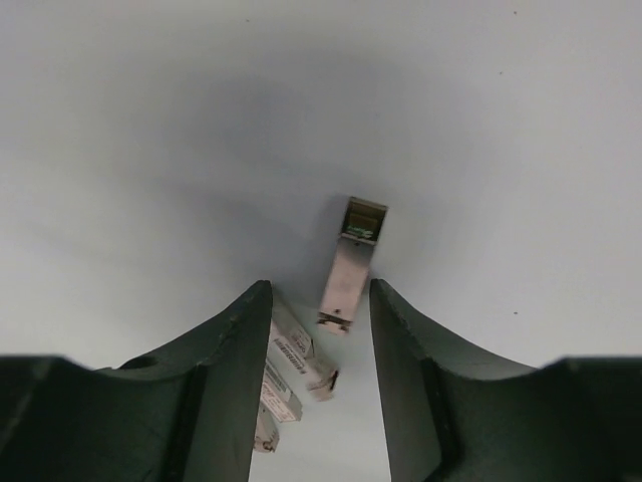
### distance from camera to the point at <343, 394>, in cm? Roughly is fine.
Approximately 19 centimeters

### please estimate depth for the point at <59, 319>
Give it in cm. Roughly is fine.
Approximately 21 centimeters

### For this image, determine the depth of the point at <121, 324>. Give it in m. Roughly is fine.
Approximately 0.20 meters

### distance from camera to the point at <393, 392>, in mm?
Approximately 103 millimeters

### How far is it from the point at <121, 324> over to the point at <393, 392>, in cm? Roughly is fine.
Approximately 15 centimeters

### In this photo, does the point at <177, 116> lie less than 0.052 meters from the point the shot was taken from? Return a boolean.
False

